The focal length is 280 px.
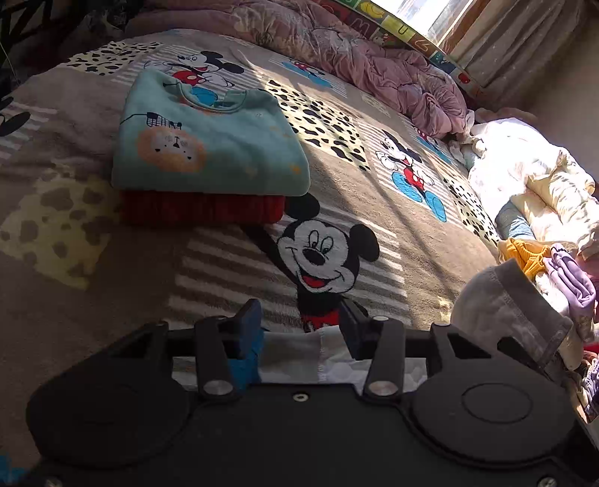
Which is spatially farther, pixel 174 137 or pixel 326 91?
pixel 326 91

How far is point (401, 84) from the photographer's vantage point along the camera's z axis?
1.176 metres

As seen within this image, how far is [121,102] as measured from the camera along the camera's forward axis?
1.192 ft

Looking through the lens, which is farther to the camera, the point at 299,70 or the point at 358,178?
the point at 299,70

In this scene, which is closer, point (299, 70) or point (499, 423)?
point (499, 423)

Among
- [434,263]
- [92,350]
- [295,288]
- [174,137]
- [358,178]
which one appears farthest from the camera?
[358,178]

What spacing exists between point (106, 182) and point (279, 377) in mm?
290

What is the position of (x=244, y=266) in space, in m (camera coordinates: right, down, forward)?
(-0.062, 0.027, 0.300)

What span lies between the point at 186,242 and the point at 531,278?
759mm

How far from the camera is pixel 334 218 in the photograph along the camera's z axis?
423 millimetres

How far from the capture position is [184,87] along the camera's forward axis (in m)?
0.304

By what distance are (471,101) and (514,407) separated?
6.423ft

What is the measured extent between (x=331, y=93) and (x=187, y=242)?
0.784m

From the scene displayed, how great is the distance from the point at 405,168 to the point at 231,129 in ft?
1.914

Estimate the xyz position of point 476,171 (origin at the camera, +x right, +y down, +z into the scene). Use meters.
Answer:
(0.768, -0.304, 1.023)

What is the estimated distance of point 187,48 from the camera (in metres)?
0.629

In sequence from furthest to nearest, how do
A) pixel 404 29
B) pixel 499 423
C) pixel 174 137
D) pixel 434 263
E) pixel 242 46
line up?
pixel 404 29 > pixel 242 46 > pixel 434 263 > pixel 174 137 > pixel 499 423

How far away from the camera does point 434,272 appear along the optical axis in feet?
1.540

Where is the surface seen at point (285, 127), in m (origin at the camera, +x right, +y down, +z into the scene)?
(-0.020, -0.144, 0.335)

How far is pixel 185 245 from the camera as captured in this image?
280 mm

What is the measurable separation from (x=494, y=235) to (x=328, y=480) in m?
1.028

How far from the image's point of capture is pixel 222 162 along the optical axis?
255 mm

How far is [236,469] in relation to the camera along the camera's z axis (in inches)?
1.46
